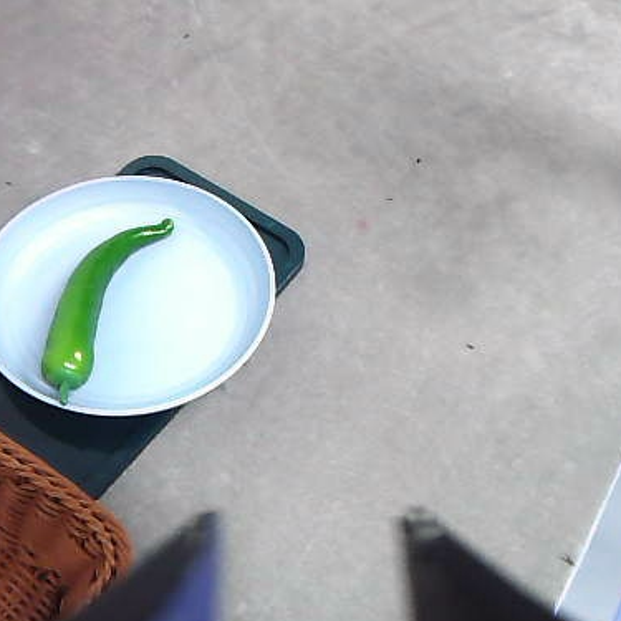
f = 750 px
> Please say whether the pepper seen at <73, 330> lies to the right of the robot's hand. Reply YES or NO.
NO.
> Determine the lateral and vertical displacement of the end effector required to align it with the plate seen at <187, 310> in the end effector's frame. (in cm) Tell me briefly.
Shift 8.9 centimeters left and 6.8 centimeters down.
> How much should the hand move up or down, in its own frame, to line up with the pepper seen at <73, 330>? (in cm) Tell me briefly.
It's 6.7 centimeters down.
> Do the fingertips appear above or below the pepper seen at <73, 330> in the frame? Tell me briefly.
In the frame, the fingertips are below the pepper seen at <73, 330>.
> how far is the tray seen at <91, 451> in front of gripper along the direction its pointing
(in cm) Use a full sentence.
The tray seen at <91, 451> lies ahead of the gripper tips, along the gripper axis, by 31.5 centimeters.
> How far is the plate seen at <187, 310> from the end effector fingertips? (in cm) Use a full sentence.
The distance from the fingertips to the plate seen at <187, 310> is 42.0 centimeters.
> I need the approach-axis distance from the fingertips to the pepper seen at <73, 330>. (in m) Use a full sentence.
The remaining forward travel before the fingers are even with the pepper seen at <73, 330> is 0.352 meters.
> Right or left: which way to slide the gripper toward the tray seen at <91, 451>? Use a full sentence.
To center on the tray seen at <91, 451>, the arm must translate left.
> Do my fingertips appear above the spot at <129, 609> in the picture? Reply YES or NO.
YES.
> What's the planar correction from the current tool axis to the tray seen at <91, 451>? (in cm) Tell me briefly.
Go 13.9 centimeters left and 13.6 centimeters down.
